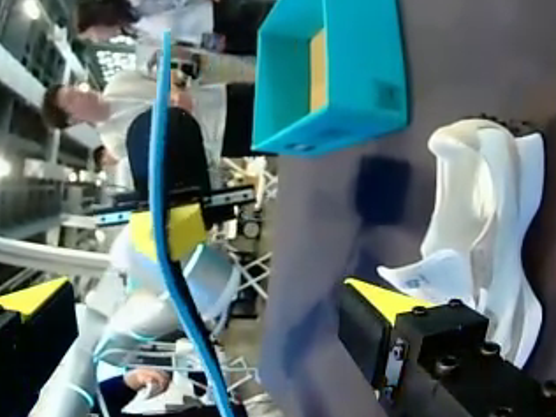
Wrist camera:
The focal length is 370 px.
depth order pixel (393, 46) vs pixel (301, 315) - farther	Pixel (301, 315)
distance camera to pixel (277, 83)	0.83 meters
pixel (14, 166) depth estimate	6.04 meters
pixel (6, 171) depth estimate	5.81 meters
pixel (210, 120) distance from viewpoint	1.64 meters
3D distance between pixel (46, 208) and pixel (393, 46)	7.89 meters
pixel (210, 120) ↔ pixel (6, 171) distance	6.48 meters
